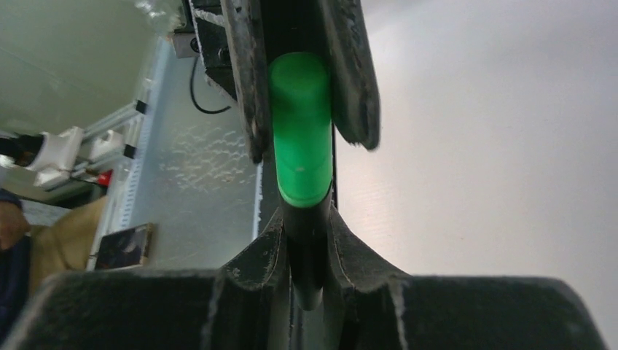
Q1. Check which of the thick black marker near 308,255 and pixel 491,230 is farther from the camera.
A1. pixel 491,230

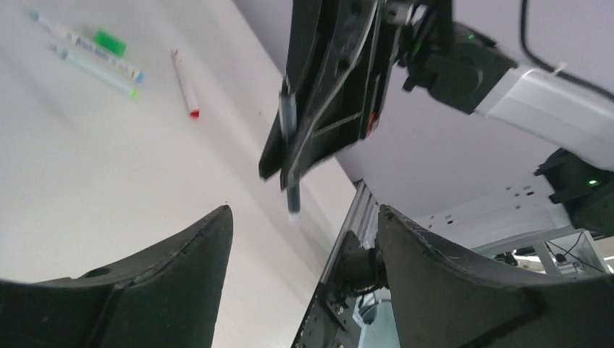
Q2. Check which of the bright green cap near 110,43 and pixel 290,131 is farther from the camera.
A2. bright green cap near 110,43

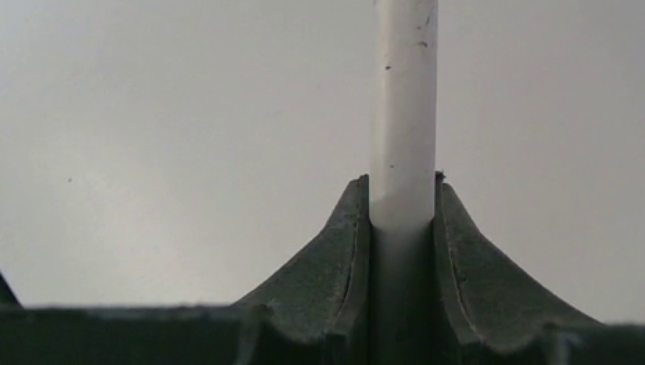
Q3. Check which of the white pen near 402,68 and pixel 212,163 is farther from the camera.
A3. pixel 212,163

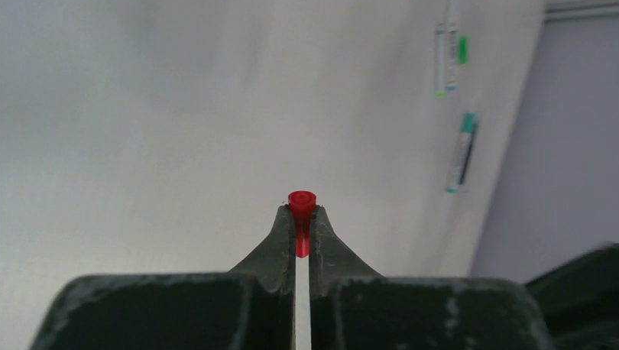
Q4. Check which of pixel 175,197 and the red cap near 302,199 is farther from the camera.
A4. pixel 175,197

